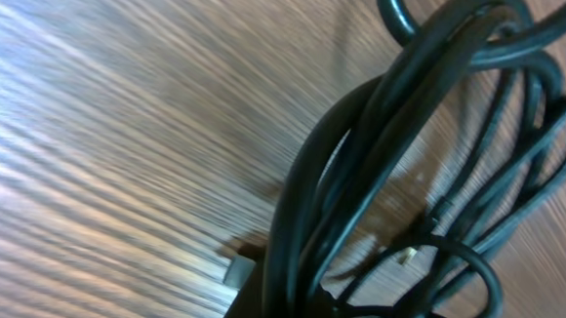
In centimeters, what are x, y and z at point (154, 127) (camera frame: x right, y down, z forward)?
(-4.3, -1.0, 10.5)

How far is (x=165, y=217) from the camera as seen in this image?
0.393ft

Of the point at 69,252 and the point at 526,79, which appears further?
the point at 526,79

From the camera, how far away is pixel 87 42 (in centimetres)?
9.0

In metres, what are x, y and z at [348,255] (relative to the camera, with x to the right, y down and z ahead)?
(0.033, 0.049, 0.159)

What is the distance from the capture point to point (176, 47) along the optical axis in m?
0.098

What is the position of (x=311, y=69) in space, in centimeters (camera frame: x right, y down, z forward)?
(1.0, -3.2, 11.4)

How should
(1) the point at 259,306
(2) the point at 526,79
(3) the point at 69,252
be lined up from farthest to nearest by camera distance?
1. (2) the point at 526,79
2. (3) the point at 69,252
3. (1) the point at 259,306

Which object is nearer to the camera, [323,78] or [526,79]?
[323,78]

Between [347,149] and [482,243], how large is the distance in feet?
0.488

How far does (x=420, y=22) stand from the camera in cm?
12.0

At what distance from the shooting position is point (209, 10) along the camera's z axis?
0.096 m

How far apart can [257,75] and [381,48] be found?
48 mm

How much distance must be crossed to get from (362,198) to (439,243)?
115mm

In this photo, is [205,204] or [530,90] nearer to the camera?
[205,204]

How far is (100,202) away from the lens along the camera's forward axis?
0.360 feet

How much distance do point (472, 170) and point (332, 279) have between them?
0.301 feet

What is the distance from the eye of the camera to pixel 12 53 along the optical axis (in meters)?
0.086

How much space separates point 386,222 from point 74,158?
0.136 metres

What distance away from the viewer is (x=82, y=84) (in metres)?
0.094

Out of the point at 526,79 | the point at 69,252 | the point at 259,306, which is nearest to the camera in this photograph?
the point at 259,306

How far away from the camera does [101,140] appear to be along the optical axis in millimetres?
102

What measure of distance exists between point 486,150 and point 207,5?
5.72 inches
